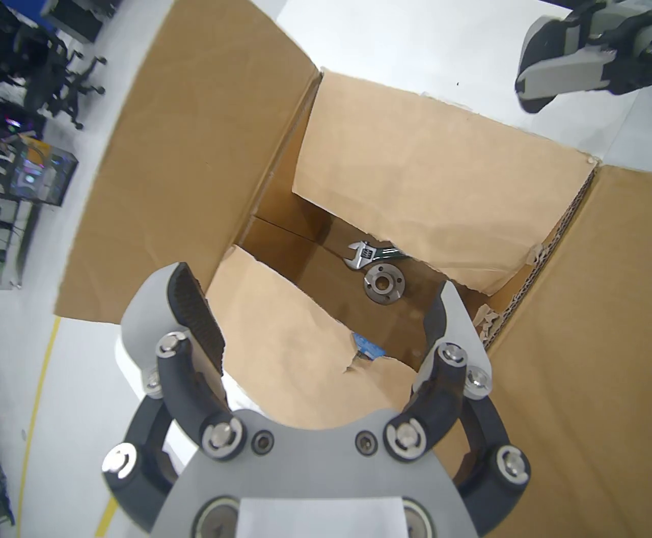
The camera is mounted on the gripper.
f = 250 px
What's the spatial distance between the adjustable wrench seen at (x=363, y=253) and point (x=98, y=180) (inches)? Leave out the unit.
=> 12.0
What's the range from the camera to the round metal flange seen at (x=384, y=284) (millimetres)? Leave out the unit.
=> 350
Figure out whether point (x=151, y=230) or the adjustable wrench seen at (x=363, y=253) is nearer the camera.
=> point (x=151, y=230)
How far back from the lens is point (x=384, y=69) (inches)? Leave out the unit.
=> 14.6
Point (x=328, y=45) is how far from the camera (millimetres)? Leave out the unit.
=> 410
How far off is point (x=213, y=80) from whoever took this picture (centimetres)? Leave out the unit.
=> 19.1
